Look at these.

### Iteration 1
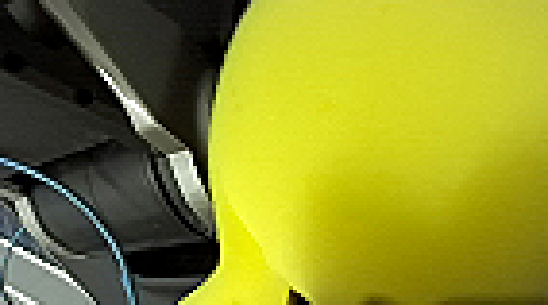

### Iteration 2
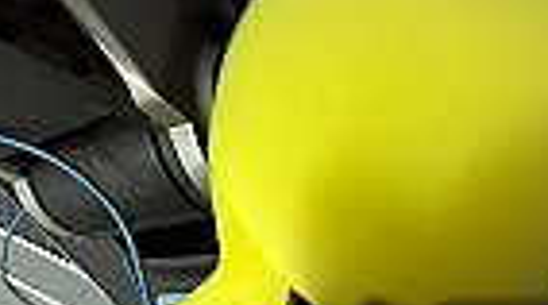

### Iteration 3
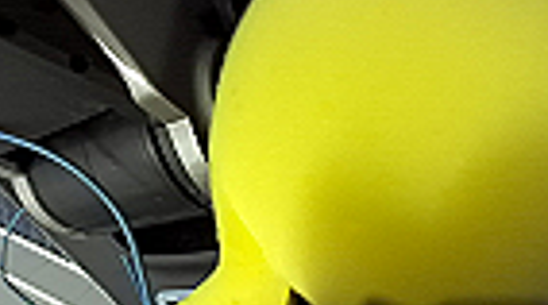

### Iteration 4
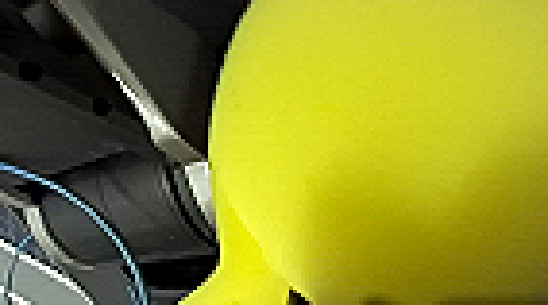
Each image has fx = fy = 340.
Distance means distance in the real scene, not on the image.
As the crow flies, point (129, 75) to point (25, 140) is 69mm.
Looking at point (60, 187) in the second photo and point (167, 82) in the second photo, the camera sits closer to point (167, 82) in the second photo.
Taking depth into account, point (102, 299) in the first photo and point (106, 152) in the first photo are 268mm apart.
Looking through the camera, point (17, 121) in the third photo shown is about 182mm away.
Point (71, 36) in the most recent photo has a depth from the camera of 155mm.
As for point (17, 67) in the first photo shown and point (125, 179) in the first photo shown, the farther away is point (125, 179) in the first photo shown.
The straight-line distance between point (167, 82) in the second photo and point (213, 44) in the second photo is 52mm.
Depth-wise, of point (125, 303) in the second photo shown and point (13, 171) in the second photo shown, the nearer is point (13, 171) in the second photo shown.
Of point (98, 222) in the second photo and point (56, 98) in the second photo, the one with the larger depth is point (98, 222) in the second photo.
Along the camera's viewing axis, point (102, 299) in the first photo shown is 394mm out.
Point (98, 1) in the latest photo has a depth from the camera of 156mm.
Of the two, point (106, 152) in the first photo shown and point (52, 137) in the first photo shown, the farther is point (106, 152) in the first photo shown.
